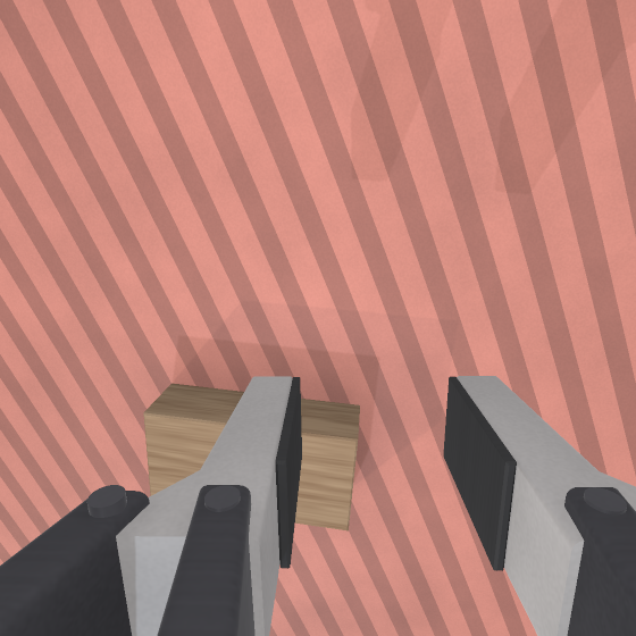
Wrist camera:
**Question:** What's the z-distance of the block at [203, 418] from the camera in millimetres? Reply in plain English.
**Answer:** Maybe 159 millimeters.

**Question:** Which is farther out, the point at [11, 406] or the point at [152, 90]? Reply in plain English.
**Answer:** That's the point at [11, 406].

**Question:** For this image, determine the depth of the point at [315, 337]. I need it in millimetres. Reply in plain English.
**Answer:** That's 169 millimeters.

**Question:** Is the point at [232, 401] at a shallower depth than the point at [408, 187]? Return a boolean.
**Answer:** False

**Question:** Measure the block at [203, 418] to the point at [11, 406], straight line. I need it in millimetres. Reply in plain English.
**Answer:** Approximately 105 millimeters.

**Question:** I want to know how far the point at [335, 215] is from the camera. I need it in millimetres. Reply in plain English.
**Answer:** Depth: 153 millimeters.

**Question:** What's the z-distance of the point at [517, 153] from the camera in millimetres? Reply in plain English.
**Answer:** The point at [517, 153] sits about 139 millimeters away.

